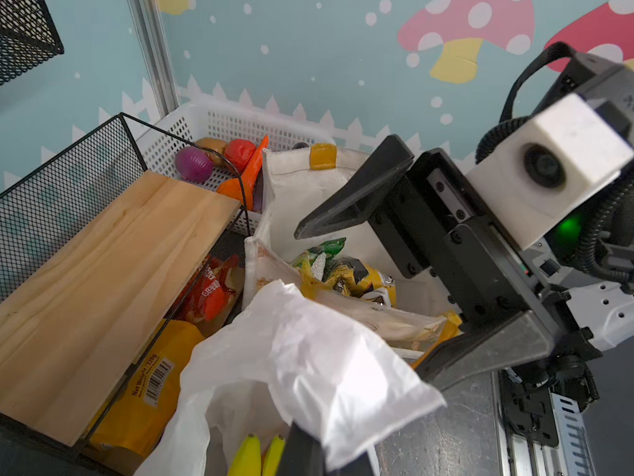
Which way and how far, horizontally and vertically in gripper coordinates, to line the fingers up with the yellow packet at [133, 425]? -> 19 centimetres to the left, 23 centimetres down.
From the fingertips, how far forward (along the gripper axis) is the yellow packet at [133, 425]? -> 14 centimetres.
